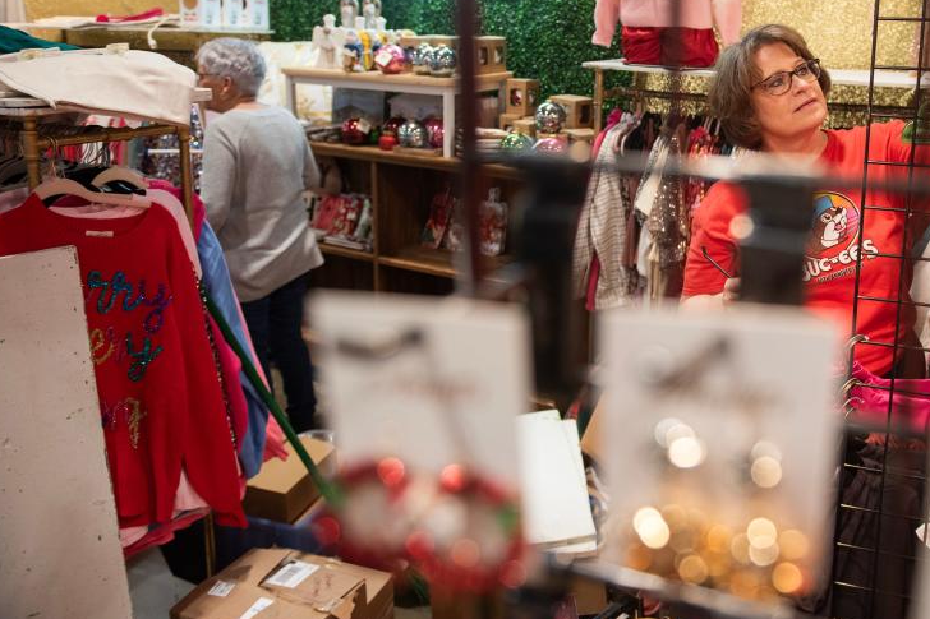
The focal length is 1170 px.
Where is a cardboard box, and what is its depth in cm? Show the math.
Location: (286, 484)
Edge pixels: (249, 514), (332, 444)
Span in the image = √((332 − 249)² + (514 − 444)²) = 109 px
Physical span ≈ 30.7 cm
Depth = focal length × physical span / span in the image = 1170 × 30.7 / 109 = 329.5 cm
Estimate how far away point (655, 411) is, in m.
1.22
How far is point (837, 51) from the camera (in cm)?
411.1
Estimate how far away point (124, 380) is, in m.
2.54
